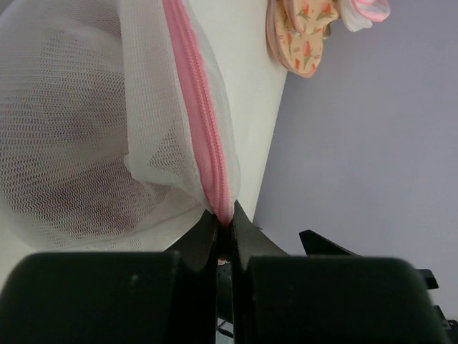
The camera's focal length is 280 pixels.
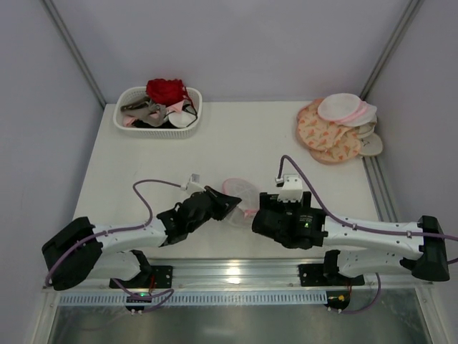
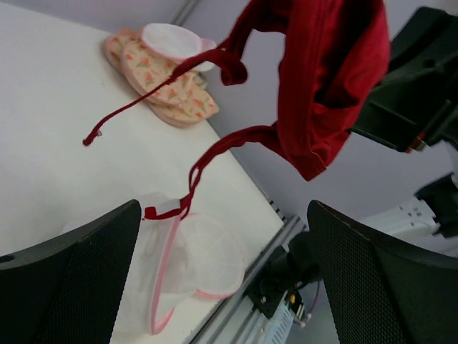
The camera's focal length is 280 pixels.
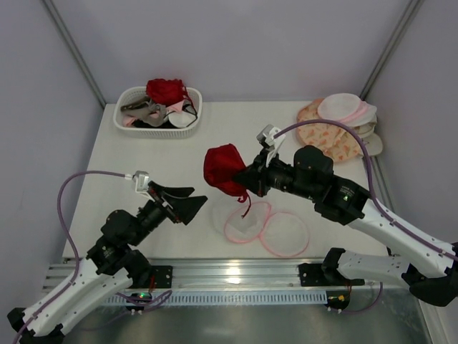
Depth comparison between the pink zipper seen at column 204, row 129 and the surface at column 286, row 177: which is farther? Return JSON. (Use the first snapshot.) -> {"estimate": "surface at column 286, row 177"}
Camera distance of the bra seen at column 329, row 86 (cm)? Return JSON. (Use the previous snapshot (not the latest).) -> {"estimate_cm": 13.9}
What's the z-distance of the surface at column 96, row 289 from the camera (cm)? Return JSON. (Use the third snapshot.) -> {"estimate_cm": 10.1}
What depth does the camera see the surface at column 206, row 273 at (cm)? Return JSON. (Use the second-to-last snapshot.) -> {"estimate_cm": 48.0}
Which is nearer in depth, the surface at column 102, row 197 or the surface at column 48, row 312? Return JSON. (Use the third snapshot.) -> {"estimate": "surface at column 48, row 312"}
